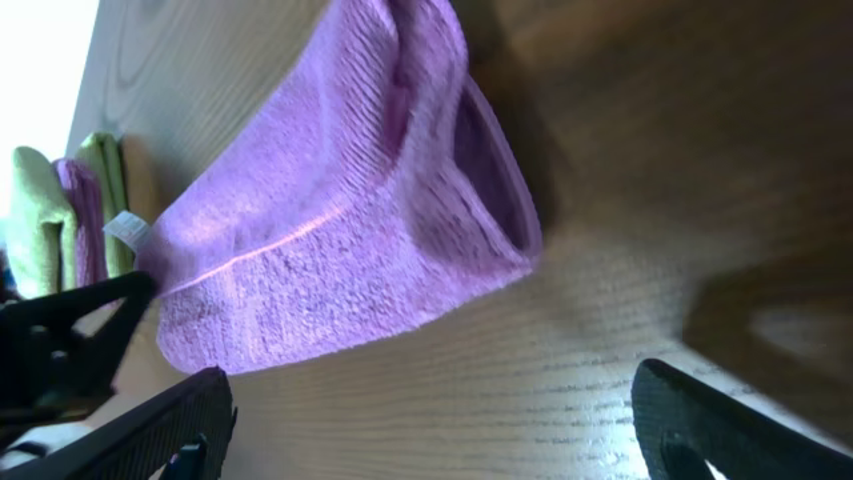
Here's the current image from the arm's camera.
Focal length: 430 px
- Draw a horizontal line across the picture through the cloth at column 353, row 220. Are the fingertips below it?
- yes
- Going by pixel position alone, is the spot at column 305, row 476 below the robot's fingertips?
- yes
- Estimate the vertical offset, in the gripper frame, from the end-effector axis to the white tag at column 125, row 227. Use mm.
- down 62 mm
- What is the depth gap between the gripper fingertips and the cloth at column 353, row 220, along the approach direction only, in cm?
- roughly 8.2 cm
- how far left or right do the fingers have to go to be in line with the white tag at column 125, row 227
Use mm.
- left 237 mm
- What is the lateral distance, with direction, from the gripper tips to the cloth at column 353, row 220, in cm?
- left 2.7 cm
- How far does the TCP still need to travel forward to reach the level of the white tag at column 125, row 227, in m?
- roughly 0.240 m
